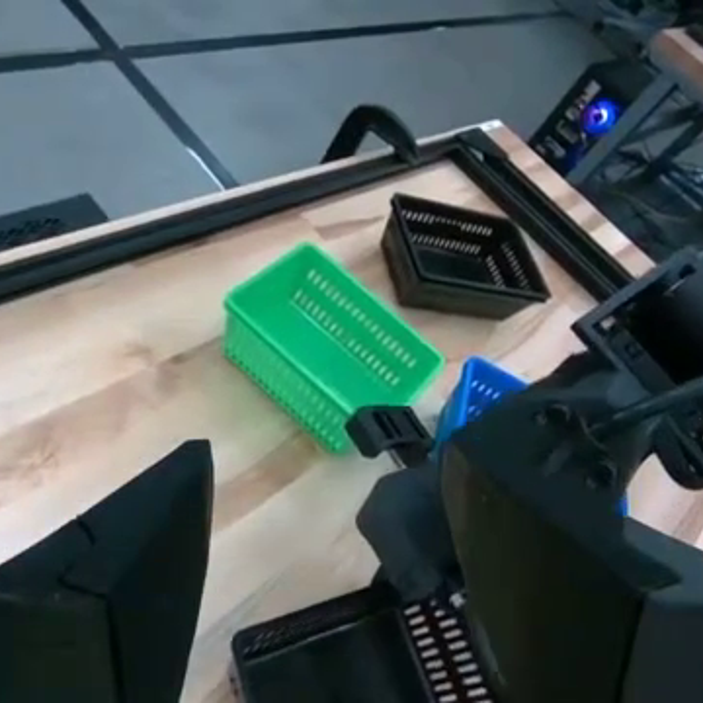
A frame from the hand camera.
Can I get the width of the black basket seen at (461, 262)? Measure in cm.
It's about 16.9 centimeters across.
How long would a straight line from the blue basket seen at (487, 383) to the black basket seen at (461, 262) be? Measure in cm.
Estimated: 20.6 centimeters.
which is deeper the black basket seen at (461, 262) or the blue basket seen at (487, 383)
The farther one is the black basket.
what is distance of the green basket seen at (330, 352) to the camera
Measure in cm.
About 54.9 centimeters.
